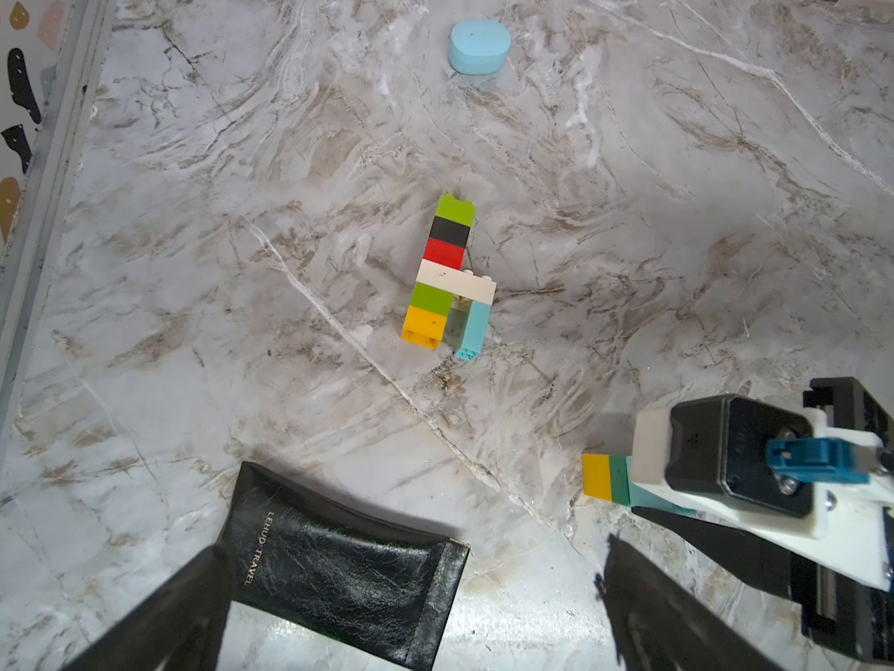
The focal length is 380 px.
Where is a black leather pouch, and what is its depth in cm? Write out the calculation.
Location: (350, 574)
Endpoints: (225, 524), (449, 611)
Span in pixels = √((449 − 225)² + (611 − 524)²) = 240 px
Physical span ≈ 17.2 cm
Depth = focal length × physical span ÷ span in pixels = 380 × 17.2 ÷ 240 = 27.2 cm
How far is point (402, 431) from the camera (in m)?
0.31
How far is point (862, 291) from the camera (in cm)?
38.4
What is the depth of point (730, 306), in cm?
36.6
